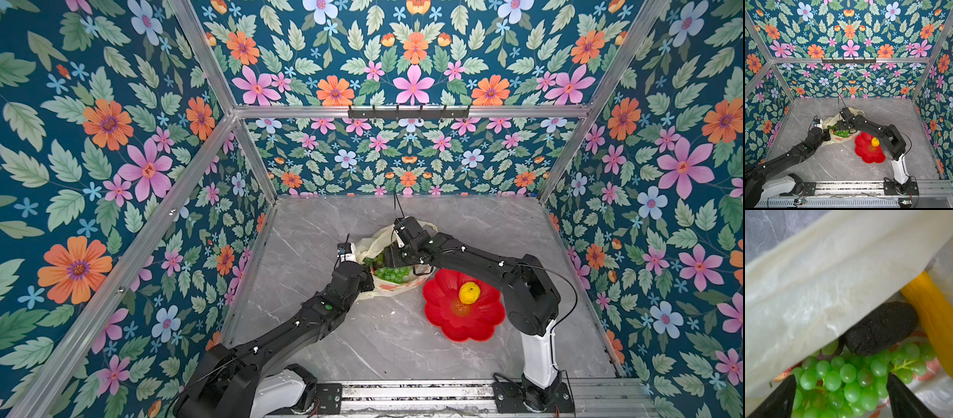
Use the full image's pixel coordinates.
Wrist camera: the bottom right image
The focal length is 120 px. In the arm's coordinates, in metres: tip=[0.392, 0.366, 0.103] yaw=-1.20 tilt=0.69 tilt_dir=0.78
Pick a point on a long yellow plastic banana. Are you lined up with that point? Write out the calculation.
Long yellow plastic banana: at (945, 330)
Where the gripper would land if lowered straight down: (849, 368)
Gap right in the picture ≈ 0.093 m
Gap up in the picture ≈ 0.038 m
Picture right, in the arm's axes = (cos(yaw), sin(yaw)) = (cos(-1.20), sin(-1.20)) = (0.362, -0.932)
Picture up, in the arm's axes = (-sin(yaw), cos(yaw)) = (0.932, 0.362)
Move = gap right * picture right + gap up * picture up = 0.093 * (0.362, -0.932) + 0.038 * (0.932, 0.362) = (0.069, -0.073) m
Target = tip + move = (0.392, 0.366) + (0.069, -0.073) = (0.461, 0.293) m
Length of the move = sqrt(0.069^2 + (-0.073)^2) = 0.100 m
Lined up (within 0.02 m)? 0.100 >= 0.02, so no
